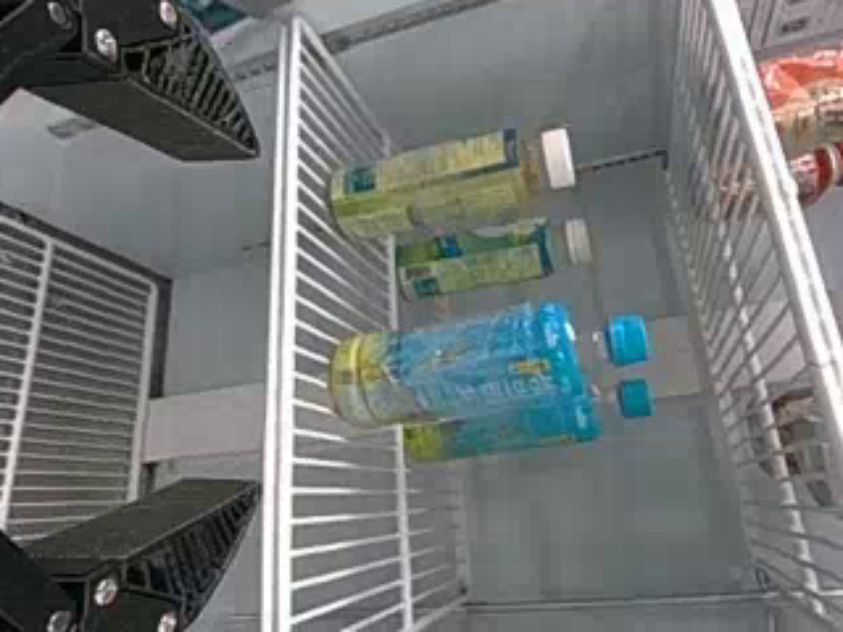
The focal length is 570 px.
How far is the bottle located at x=457, y=185 from where the picture was taken?
(1) 0.723 m
(2) 0.402 m
Answer:
(2)
Can u tell how long the bottle located at x=457, y=185 is
(1) 0.298 m
(2) 0.844 m
(3) 0.177 m
(4) 0.501 m
Answer:
(3)
How much is the width of the bottle located at x=457, y=185?
(1) 0.061 m
(2) 0.043 m
Answer:
(1)
